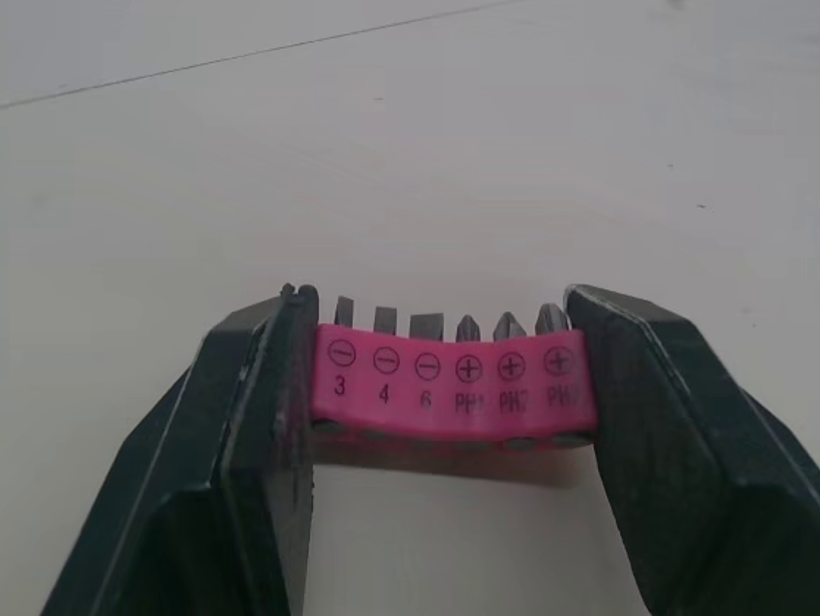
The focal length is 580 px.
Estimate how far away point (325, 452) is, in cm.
9.4
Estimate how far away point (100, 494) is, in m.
0.06
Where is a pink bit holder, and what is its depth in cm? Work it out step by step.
Location: (451, 381)
Edges: (453, 440), (455, 342)
Size in the image = sqrt((455 - 453)^2 + (440 - 342)^2) = 98 px
True size: about 1.6 cm
Distance = focal length * true size / size in the image = 580 * 1.6 / 98 = 9.5 cm
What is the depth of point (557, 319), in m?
0.10
